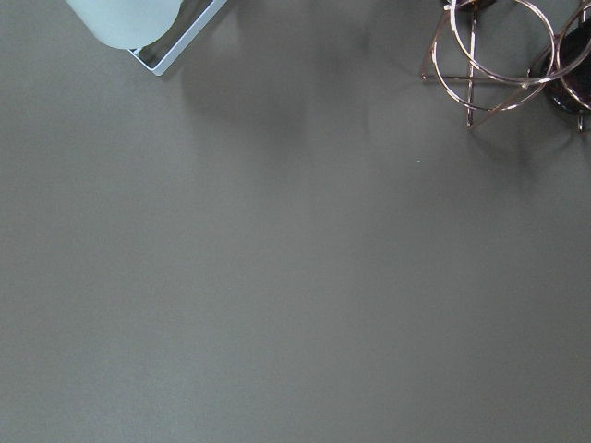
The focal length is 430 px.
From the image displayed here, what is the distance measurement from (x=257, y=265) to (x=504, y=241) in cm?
21.1

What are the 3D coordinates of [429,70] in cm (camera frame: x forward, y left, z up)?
(36.7, -11.5, 13.1)

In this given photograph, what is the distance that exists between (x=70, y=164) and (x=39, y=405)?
0.762 ft

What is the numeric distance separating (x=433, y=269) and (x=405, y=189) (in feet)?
0.237

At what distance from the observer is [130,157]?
0.400 meters

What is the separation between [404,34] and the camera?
37.0cm

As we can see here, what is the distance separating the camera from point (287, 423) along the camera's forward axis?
0.377 m

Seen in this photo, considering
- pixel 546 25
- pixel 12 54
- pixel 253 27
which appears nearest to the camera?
pixel 546 25

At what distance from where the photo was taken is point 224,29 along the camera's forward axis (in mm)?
391

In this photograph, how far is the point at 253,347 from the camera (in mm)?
382

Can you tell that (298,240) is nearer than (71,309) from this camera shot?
Yes

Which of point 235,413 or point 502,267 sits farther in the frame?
point 235,413

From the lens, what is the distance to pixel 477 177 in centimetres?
36.0

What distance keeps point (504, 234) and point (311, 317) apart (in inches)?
6.98

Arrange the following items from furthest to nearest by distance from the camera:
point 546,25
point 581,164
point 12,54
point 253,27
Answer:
1. point 12,54
2. point 253,27
3. point 581,164
4. point 546,25

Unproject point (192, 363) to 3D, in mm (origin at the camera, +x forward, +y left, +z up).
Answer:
(389, 93, -127)

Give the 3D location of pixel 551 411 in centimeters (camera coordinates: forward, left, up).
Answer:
(35.0, -21.0, -15.4)

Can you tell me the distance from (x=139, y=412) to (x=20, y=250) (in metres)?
0.193

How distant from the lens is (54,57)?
0.413m

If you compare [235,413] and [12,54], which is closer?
[235,413]

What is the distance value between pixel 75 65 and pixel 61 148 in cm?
8.0

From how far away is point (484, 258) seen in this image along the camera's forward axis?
0.359 metres

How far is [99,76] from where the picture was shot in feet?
1.332
